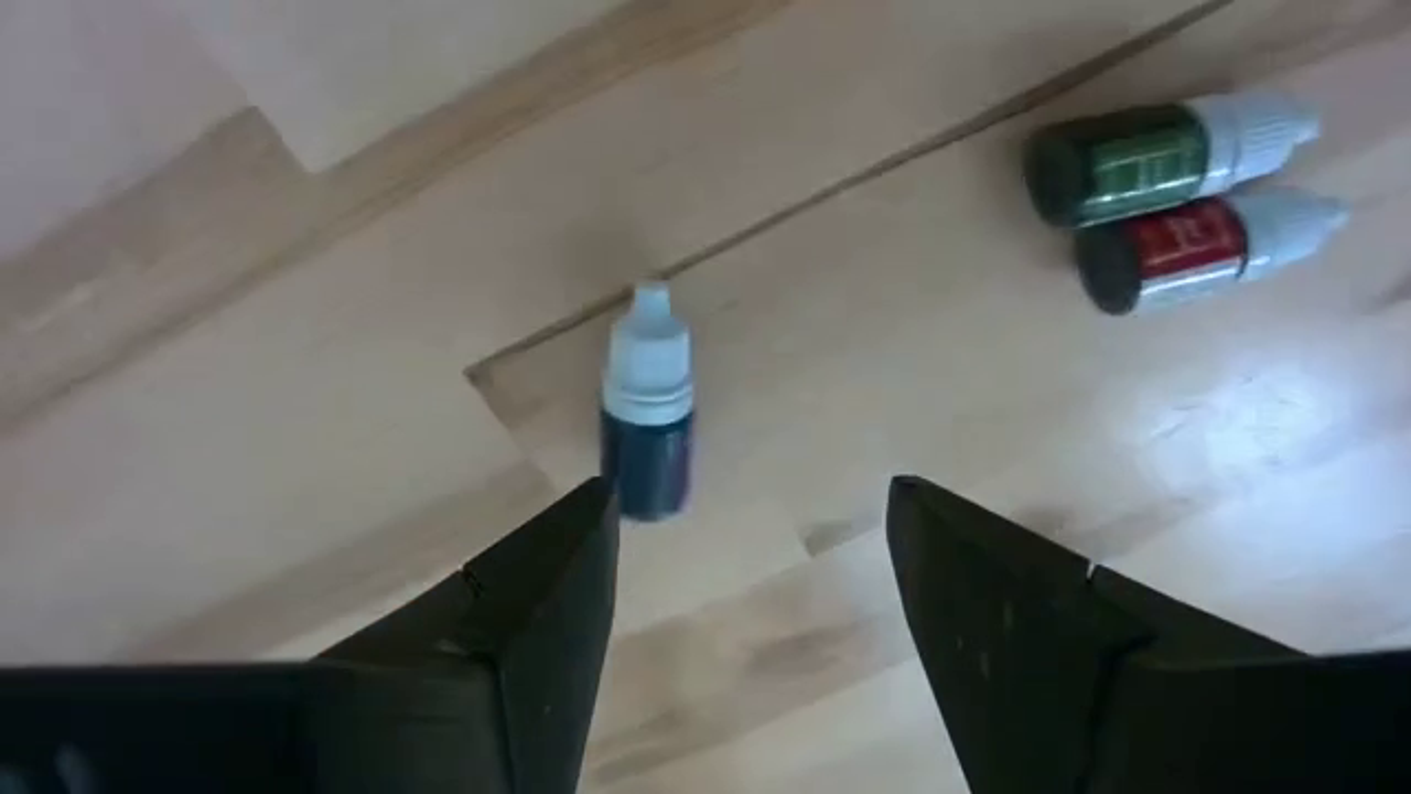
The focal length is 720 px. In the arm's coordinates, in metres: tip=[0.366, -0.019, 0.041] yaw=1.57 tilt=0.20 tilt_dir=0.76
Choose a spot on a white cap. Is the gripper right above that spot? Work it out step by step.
White cap: pixel (649, 389)
Where the gripper would land: (720, 371)
Gap right in the image ≈ -0.016 m
Gap up in the image ≈ 0.004 m
Image right, in the arm's axes = (cos(yaw), sin(yaw)) = (cos(1.57), sin(1.57)) = (0.001, 1.000)
Image up, in the arm's axes = (-sin(yaw), cos(yaw)) = (-1.000, 0.001)
Move = gap right · image right + gap up · image up = -0.016 · (0.001, 1.000) + 0.004 · (-1.000, 0.001) = (-0.004, -0.016) m
New position = tip + move = (0.366, -0.019) + (-0.004, -0.016) = (0.362, -0.035) m
Distance to move = √((-0.004)² + (-0.016)²) = 0.016 m
Lined up (within 0.02 m)? 0.016 < 0.02, so yes
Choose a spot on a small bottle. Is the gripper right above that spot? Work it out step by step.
Small bottle: pixel (1125, 164)
Where the gripper would land: (720, 371)
Gap right in the image ≈ 0.070 m
Gap up in the image ≈ 0.044 m
Image right, in the arm's axes = (cos(yaw), sin(yaw)) = (cos(1.57), sin(1.57)) = (0.001, 1.000)
Image up, in the arm's axes = (-sin(yaw), cos(yaw)) = (-1.000, 0.001)
Move = gap right · image right + gap up · image up = 0.070 · (0.001, 1.000) + 0.044 · (-1.000, 0.001) = (-0.044, 0.070) m
New position = tip + move = (0.366, -0.019) + (-0.044, 0.070) = (0.322, 0.051) m
Distance to move = √((-0.044)² + 0.070²) = 0.083 m
Lined up (within 0.02 m)? 0.083 ≥ 0.02, so no
